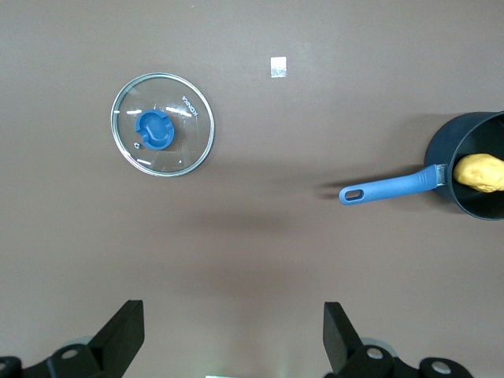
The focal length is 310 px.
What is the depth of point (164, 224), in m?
0.565
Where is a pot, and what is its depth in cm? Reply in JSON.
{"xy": [445, 153], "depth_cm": 47.7}
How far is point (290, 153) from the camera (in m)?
0.530
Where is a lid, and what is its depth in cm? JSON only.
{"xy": [163, 134], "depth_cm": 47.0}
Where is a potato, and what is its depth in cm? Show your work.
Position in the image: (482, 172)
Edge pixels: (478, 153), (478, 190)
Size in pixels = 190 - 153 = 37 px
Actual size: about 5.8 cm
Distance = focal length * actual size / size in pixels = 310 * 5.8 / 37 = 48.6 cm
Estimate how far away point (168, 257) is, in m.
0.584
